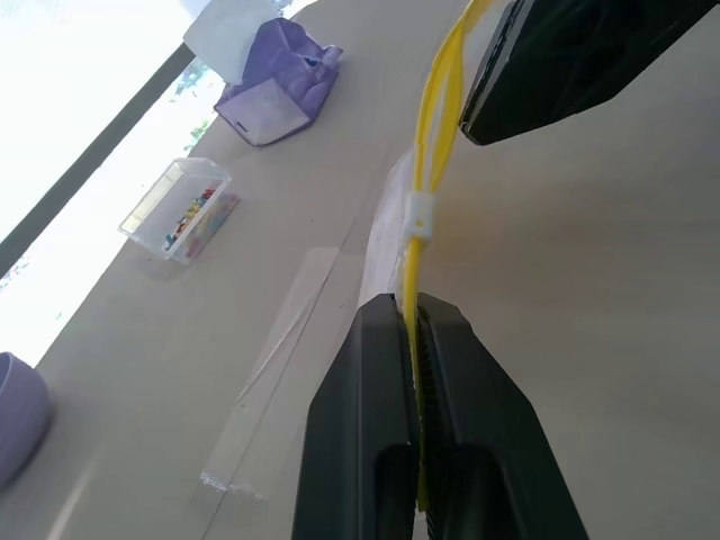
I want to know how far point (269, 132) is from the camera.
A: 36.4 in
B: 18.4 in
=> B: 18.4 in
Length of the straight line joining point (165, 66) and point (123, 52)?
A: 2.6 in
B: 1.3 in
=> A: 2.6 in
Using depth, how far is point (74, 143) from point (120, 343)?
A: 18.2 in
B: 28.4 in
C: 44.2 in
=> A: 18.2 in
